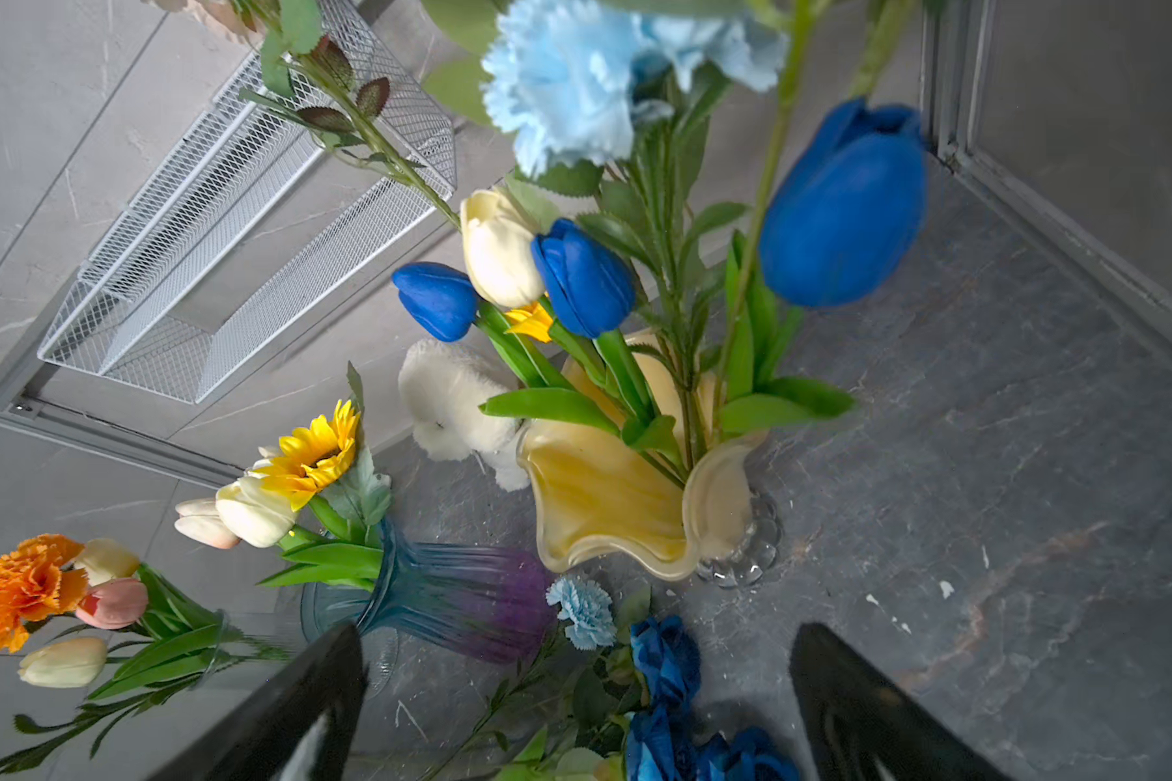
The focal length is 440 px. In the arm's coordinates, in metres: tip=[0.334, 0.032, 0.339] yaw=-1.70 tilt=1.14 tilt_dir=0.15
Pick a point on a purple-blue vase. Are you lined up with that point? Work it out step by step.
Purple-blue vase: at (454, 595)
Spot straight below the gripper: (812, 694)
Error right in the image ≈ -0.247 m
Error up in the image ≈ 0.066 m
Image right, in the arm's axes = (cos(yaw), sin(yaw)) = (cos(-1.70), sin(-1.70)) = (-0.129, -0.992)
Image up, in the arm's axes = (-sin(yaw), cos(yaw)) = (0.992, -0.129)
Move = error right · image right + error up · image up = -0.247 · (-0.129, -0.992) + 0.066 · (0.992, -0.129) = (0.097, 0.237) m
Goal = tip + move = (0.334, 0.032) + (0.097, 0.237) = (0.431, 0.269) m
Distance to move = √(0.097² + 0.237²) = 0.256 m
Lined up (within 0.02 m)? 0.256 ≥ 0.02, so no
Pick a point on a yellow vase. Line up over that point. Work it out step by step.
Yellow vase: at (606, 502)
Spot straight below the gripper: (812, 694)
Error right in the image ≈ -0.073 m
Error up in the image ≈ 0.092 m
Image right, in the arm's axes = (cos(yaw), sin(yaw)) = (cos(-1.70), sin(-1.70)) = (-0.129, -0.992)
Image up, in the arm's axes = (-sin(yaw), cos(yaw)) = (0.992, -0.129)
Move = error right · image right + error up · image up = -0.073 · (-0.129, -0.992) + 0.092 · (0.992, -0.129) = (0.101, 0.061) m
Goal = tip + move = (0.334, 0.032) + (0.101, 0.061) = (0.435, 0.093) m
Distance to move = √(0.101² + 0.061²) = 0.118 m
Already lined up (within 0.02 m)? 0.118 ≥ 0.02, so no
